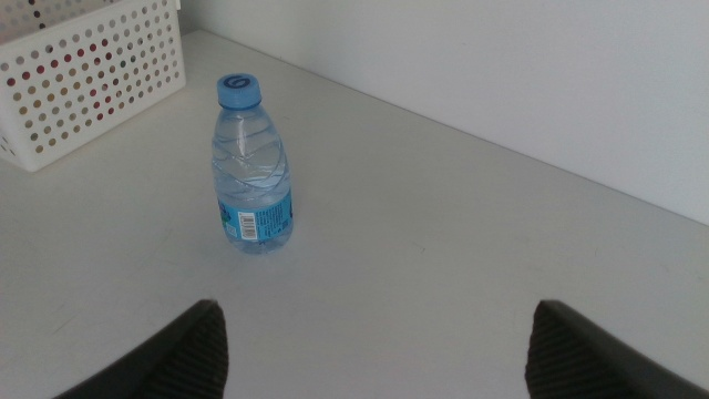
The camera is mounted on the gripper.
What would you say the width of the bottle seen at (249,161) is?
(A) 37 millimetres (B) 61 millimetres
B
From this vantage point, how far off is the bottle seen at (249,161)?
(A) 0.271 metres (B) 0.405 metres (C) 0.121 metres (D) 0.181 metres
B
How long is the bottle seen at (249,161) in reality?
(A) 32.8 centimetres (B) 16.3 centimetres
B
